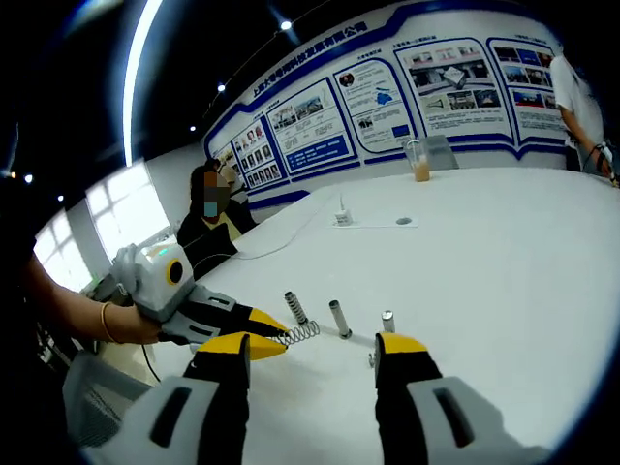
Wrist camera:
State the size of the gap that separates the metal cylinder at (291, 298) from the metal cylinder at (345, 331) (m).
0.060
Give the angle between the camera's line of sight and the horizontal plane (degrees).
19
